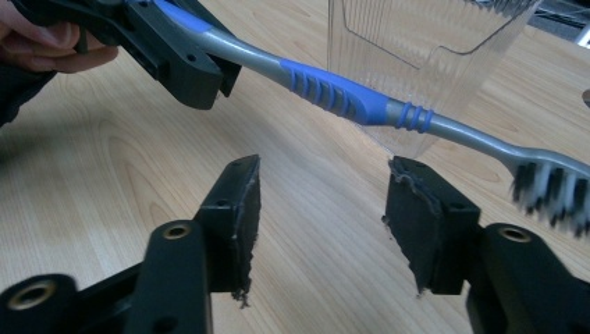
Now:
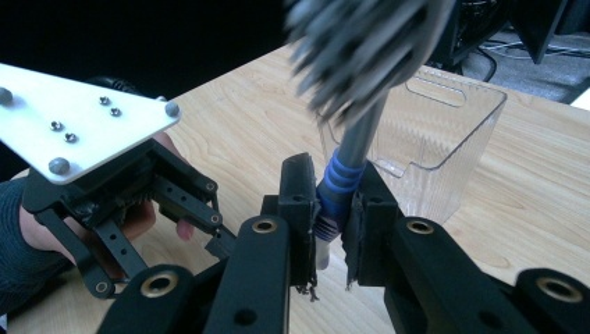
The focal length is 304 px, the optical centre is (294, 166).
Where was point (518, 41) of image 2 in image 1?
out of view
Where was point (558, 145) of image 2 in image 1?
[555, 77]
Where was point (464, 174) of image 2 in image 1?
[478, 80]
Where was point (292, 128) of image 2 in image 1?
[284, 33]
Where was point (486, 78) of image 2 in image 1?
hidden
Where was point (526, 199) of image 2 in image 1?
[520, 123]
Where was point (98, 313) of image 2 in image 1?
[57, 202]
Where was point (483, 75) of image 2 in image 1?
hidden
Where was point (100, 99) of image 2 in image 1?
out of view
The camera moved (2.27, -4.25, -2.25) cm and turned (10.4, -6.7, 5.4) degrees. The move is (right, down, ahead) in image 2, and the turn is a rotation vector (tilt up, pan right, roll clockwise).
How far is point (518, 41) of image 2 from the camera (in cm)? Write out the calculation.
In image 1: out of view, so can't triangulate
Depth ≈ 167.8 cm
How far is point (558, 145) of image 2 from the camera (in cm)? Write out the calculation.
In image 1: (555, 77)
Lens distortion: small
With the camera's turn undone = (555, 77) rotated by (-10.4, 6.7, -5.4) degrees = (601, 101)
Shift in y = 101 − 145 = -44 px
Pixels from centre = 101 − 166 = -65 px
Depth = (focal length × move down − pixels from centre × move ahead) / shift = (304 × (-4.25) − (-65) × (-2.25)) / (-44) = (-1292 − 146.25) / (-44) = -1438.25 / (-44) = 32.7 cm
